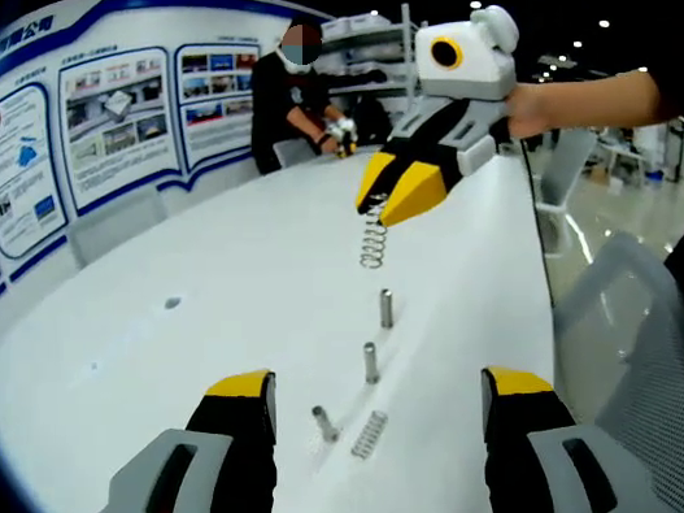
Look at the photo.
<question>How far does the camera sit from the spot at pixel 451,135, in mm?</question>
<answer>170 millimetres</answer>
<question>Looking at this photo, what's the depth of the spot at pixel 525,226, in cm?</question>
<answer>56.2 centimetres</answer>
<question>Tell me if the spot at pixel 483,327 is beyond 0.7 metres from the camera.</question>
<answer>No</answer>
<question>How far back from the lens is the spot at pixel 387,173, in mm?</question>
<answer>185 millimetres</answer>
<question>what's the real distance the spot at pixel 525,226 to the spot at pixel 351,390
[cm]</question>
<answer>56.3 centimetres</answer>
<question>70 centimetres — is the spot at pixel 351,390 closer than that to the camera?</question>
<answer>Yes</answer>
